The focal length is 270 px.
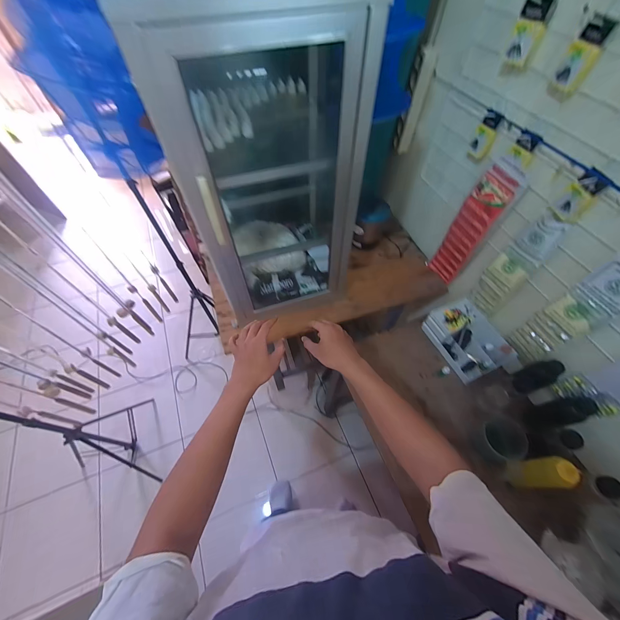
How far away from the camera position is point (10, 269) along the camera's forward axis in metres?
0.701

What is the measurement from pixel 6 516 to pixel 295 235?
1.736 meters

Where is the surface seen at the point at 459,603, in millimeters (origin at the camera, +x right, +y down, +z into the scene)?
(138, 271, 254)

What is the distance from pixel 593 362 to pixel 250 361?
75.5 cm

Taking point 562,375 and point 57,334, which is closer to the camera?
point 562,375

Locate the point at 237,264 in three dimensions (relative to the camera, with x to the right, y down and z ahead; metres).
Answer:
(-0.172, -0.109, 0.651)

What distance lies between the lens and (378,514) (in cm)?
122.6

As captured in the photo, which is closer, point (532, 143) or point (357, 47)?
point (357, 47)

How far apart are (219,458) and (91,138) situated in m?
0.893

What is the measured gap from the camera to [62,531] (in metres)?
1.218

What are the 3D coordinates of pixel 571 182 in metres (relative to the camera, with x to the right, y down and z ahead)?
(0.521, -0.254, 0.546)

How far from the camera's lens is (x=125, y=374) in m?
1.507

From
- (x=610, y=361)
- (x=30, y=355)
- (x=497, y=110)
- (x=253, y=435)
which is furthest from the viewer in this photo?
(x=253, y=435)

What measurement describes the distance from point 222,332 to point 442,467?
2.149ft

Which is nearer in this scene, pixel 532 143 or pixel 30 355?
pixel 532 143

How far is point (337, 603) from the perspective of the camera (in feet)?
0.854

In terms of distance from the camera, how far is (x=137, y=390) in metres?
1.507

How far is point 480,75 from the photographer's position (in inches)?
26.30

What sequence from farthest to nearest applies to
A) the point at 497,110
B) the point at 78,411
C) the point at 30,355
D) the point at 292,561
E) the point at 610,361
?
the point at 78,411 → the point at 30,355 → the point at 497,110 → the point at 610,361 → the point at 292,561

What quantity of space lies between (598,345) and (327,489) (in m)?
1.197

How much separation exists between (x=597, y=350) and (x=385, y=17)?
0.756m

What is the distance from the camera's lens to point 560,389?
0.719 metres

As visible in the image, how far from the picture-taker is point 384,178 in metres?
1.023
